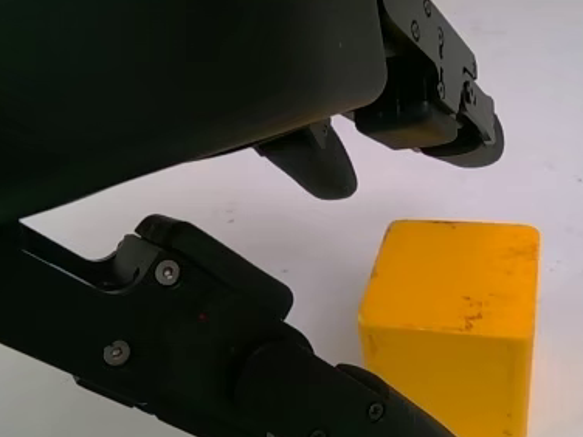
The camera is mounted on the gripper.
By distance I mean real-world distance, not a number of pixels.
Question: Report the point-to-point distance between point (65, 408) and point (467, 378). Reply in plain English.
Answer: Roughly 147 mm.

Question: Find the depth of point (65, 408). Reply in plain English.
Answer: It's about 224 mm away.

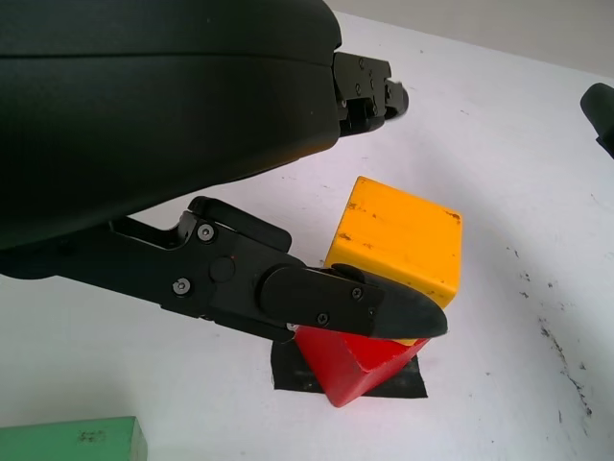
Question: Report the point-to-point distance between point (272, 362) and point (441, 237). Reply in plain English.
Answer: Roughly 108 mm.

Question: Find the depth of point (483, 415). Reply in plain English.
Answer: It's about 201 mm away.

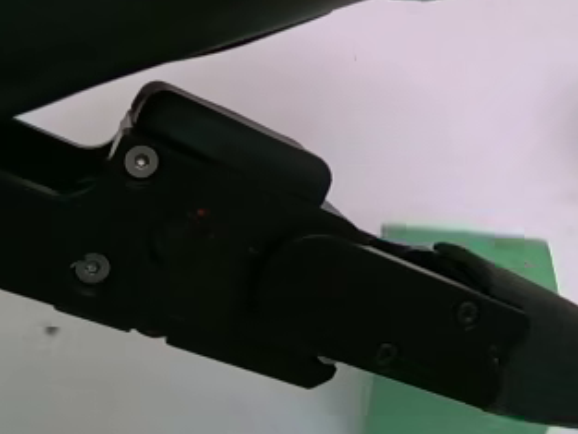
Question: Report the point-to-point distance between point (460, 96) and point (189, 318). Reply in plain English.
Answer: Roughly 258 mm.

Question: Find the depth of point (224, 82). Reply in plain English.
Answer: It's about 332 mm away.

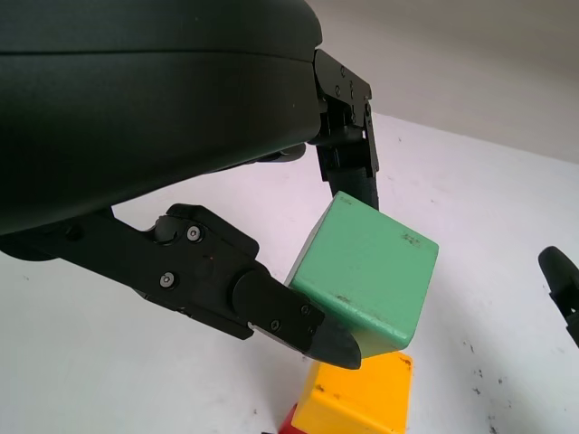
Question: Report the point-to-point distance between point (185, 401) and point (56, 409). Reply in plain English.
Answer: Roughly 76 mm.

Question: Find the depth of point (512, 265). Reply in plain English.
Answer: It's about 406 mm away.

